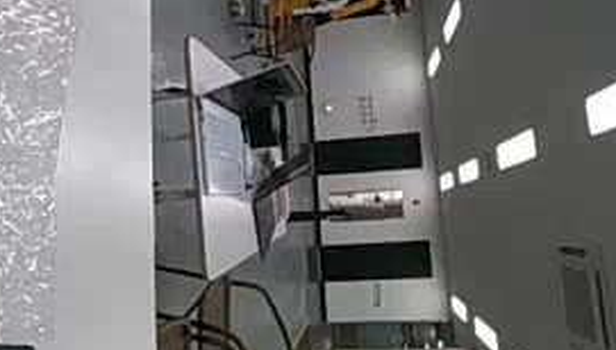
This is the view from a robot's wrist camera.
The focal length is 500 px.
[INFO] greater camera distance (point (337, 71), point (132, 119)): Point (337, 71).
[INFO] estimated depth of point (603, 242): 3.55m.
[INFO] point (217, 242) depth estimate: 1.24m.
[INFO] depth of point (237, 96): 1.30m.
[INFO] point (207, 160) camera depth: 1.20m.
[INFO] direct distance point (237, 96)–point (5, 248): 1.01m.
[INFO] viewer distance to point (5, 248): 0.32m.
[INFO] d(point (603, 242), point (217, 242)): 3.24m.
